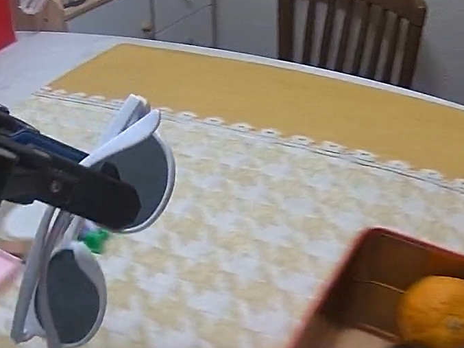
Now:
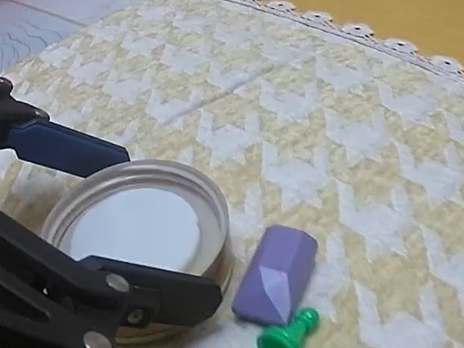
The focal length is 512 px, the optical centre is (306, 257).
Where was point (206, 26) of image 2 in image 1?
[54, 118]
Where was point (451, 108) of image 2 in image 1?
[183, 139]
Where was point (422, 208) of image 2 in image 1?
hidden
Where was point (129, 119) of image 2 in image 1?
hidden
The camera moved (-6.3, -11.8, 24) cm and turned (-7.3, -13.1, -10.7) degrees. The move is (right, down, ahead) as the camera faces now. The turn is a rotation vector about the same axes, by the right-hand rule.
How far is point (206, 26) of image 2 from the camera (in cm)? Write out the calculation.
Match in image 1: (54, 118)
Lens distortion: too large to triangulate
Depth by eye ~ 34.0 cm
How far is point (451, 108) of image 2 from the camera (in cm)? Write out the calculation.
Match in image 1: (183, 139)
Lens distortion: too large to triangulate
Depth by eye ~ 27.7 cm
